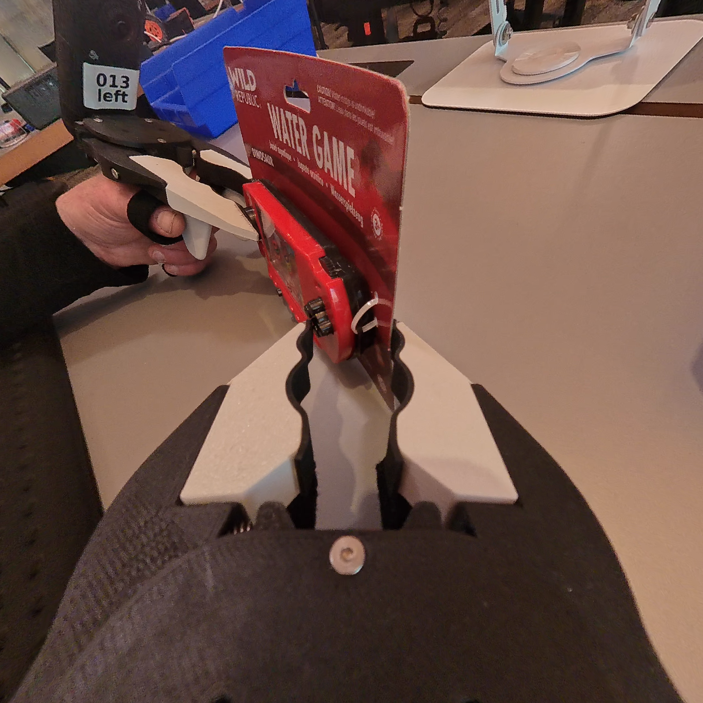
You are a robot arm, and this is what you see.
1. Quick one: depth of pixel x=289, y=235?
14.8 cm.
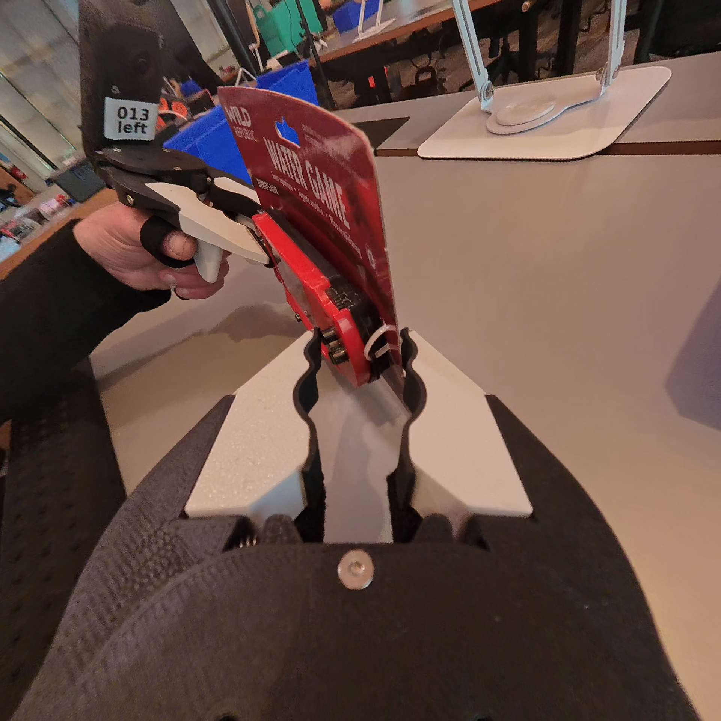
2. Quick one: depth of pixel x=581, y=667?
4.0 cm.
